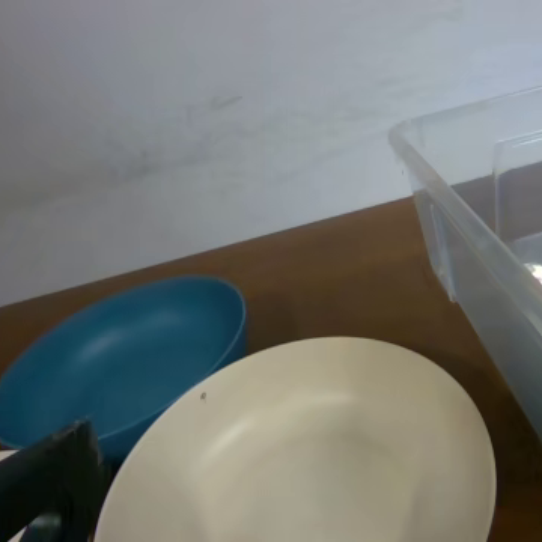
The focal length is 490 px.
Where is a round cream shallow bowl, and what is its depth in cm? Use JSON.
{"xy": [324, 446], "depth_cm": 31.3}
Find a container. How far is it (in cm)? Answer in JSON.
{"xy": [497, 155], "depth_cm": 43.7}
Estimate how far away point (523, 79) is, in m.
0.578
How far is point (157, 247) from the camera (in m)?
0.609
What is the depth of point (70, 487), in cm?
8.4
